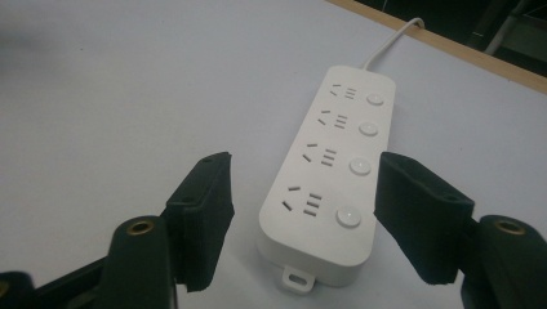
Input: how far away is the spot at pixel column 323, row 264 from the camera in this shot
1: 15.1 centimeters
2: 27.2 centimeters
3: 48.9 centimeters
4: 8.4 centimeters
Output: 1
Input: From the viewpoint of this shot, is the spot at pixel column 149, row 30 under 19 centimeters away?
1: Yes
2: No
Output: 2
Input: The spot at pixel column 479, row 70 closer than the spot at pixel column 232, row 166?
1: No
2: Yes
Output: 1
Input: I'd like the distance from the camera to the spot at pixel column 512, row 97.
1: 31.8 centimeters
2: 15.4 centimeters
3: 7.5 centimeters
4: 3.6 centimeters
Output: 1
Input: What's the z-distance of the spot at pixel column 279, row 276 from the camera?
1: 129.4 centimeters
2: 65.9 centimeters
3: 33.6 centimeters
4: 17.1 centimeters
Output: 4
Input: How far does the spot at pixel column 253, row 134 sit from the spot at pixel column 279, row 276?
1: 12.5 centimeters
2: 7.3 centimeters
Output: 1
